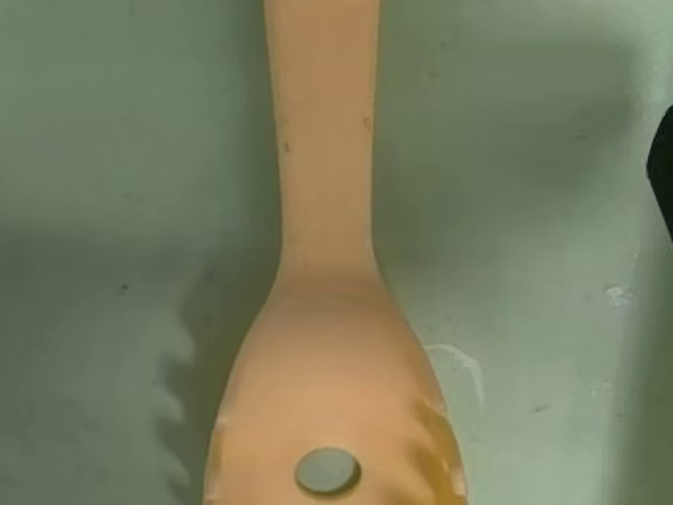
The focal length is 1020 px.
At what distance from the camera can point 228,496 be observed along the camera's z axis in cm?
14.3

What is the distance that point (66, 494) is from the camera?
0.513 ft

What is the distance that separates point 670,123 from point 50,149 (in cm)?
7.8

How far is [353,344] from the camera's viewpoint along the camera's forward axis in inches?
5.41

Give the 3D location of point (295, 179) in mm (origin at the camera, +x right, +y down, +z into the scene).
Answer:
(-6, -9, 131)

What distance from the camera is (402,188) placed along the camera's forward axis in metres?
0.144

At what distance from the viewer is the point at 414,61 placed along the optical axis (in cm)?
13.8

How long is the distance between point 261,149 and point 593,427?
6.6 cm

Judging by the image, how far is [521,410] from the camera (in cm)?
15.8

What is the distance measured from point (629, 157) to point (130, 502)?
3.51 inches

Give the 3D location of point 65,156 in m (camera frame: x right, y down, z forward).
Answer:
(-0.038, -0.013, 0.137)

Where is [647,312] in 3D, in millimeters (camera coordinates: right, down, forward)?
(43, 8, 154)

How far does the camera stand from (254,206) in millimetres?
143

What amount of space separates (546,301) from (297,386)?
3.9 centimetres

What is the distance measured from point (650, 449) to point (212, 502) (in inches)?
2.57

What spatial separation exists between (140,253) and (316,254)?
0.027 metres

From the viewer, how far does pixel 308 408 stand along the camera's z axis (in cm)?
13.9

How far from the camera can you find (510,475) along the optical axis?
6.40 inches
